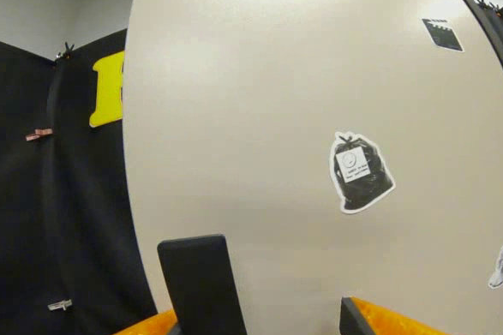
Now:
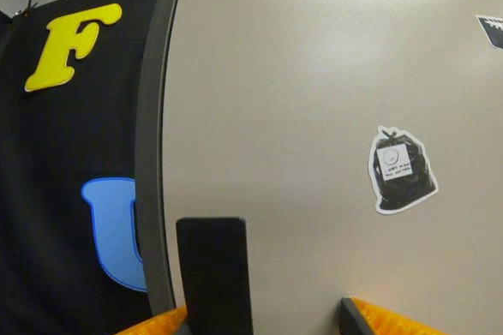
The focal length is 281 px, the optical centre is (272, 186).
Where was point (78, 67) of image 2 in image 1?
hidden
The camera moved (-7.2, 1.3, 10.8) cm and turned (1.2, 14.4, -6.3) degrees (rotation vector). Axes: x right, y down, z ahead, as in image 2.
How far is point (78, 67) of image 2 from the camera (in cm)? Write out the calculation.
Match in image 1: hidden, so can't triangulate
Estimated depth ≈ 53.3 cm
